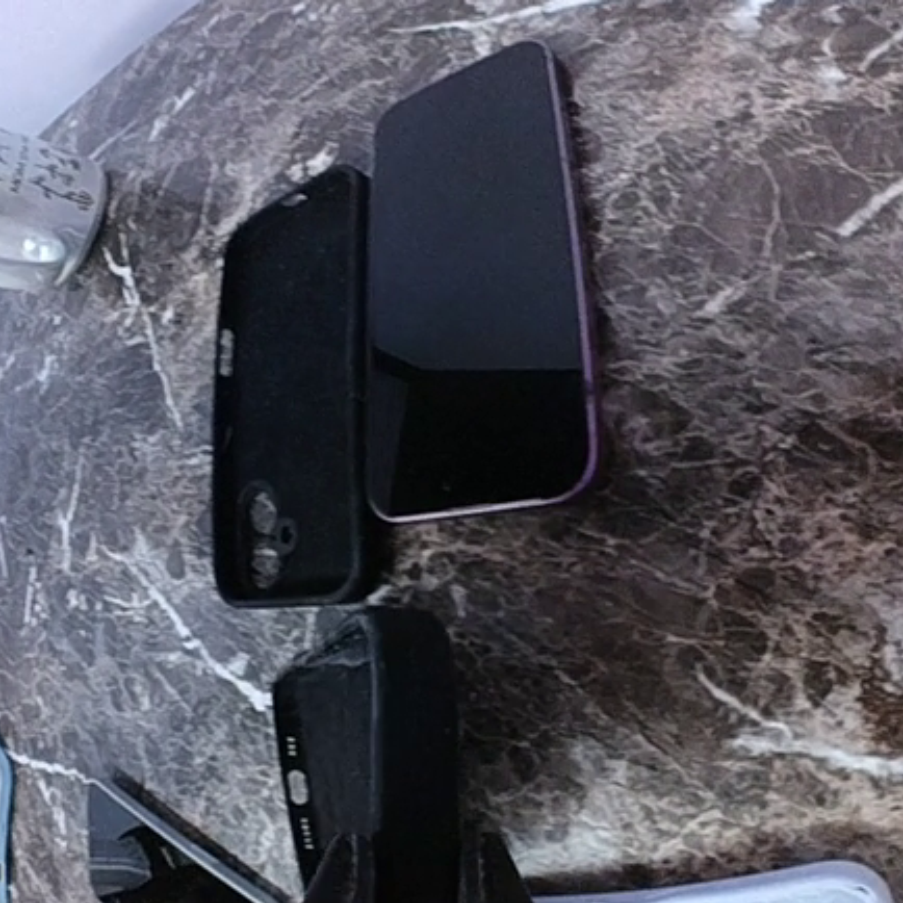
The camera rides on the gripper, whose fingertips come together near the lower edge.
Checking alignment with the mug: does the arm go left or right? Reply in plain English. To line up with the mug, the gripper must shift left.
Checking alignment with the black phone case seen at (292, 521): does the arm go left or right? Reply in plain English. To line up with the black phone case seen at (292, 521), the gripper must shift left.
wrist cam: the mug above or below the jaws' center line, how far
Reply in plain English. To bring the jaws onto the mug vertically in the wrist view, the gripper should travel 4 inches up.
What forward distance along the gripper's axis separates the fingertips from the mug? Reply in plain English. The forward offset of the mug from the gripper's fingertips along the gripper's pointing direction is 12 inches.
